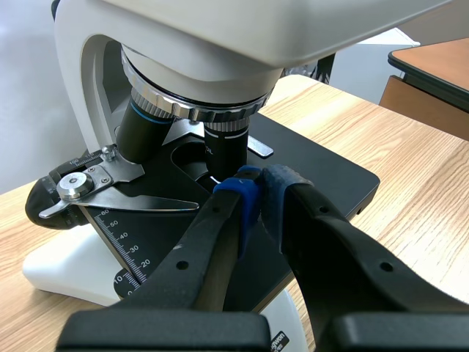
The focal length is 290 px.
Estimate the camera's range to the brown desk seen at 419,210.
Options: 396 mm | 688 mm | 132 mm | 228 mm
396 mm
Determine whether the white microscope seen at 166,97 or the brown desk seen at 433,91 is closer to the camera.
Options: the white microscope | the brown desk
the white microscope
